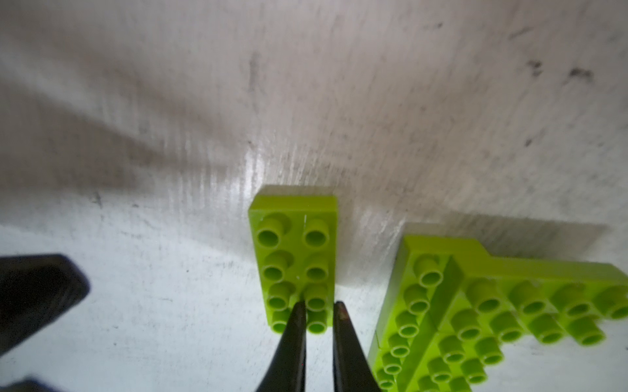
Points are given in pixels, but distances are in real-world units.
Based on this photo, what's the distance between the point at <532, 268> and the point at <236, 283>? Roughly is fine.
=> Approximately 5in
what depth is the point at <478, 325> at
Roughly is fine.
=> Approximately 3in
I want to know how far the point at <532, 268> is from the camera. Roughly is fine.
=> Approximately 3in
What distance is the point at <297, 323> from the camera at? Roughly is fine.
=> Approximately 3in
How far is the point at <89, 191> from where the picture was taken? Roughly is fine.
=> Approximately 3in
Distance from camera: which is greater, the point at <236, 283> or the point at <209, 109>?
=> The point at <236, 283>
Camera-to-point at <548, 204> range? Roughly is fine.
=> Approximately 4in
